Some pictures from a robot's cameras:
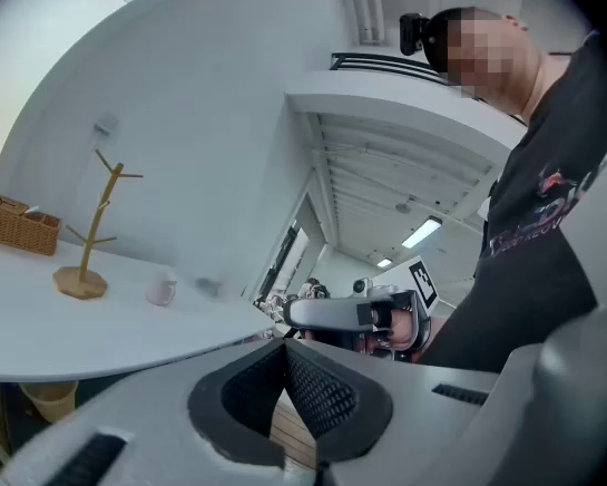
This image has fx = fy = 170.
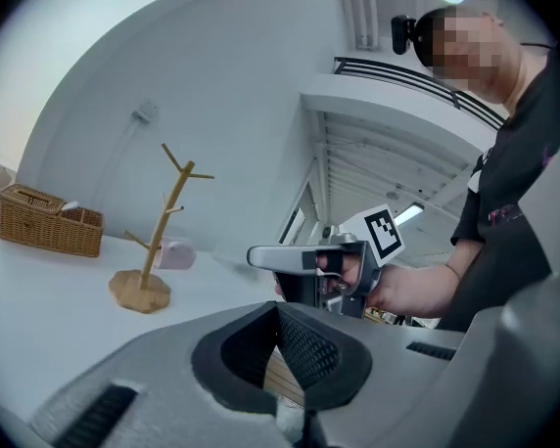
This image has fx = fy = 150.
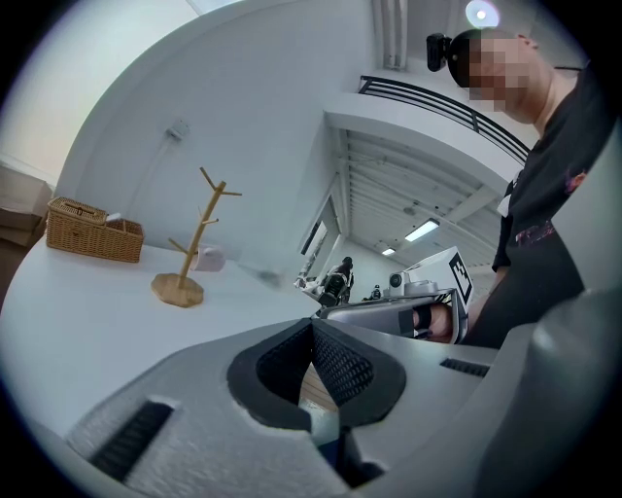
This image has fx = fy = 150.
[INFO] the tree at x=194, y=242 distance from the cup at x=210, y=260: 0.07 metres.
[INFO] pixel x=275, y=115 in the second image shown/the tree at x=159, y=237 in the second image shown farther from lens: Pixel x=275, y=115 in the second image shown.
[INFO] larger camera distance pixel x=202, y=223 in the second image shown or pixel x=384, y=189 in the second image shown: Pixel x=384, y=189 in the second image shown.
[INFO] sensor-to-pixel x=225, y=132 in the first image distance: 0.93 metres.
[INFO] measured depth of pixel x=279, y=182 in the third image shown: 1.20 metres.
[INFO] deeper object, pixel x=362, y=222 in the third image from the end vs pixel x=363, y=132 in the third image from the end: Pixel x=362, y=222 in the third image from the end.
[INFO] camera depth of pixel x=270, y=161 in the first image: 1.45 metres.
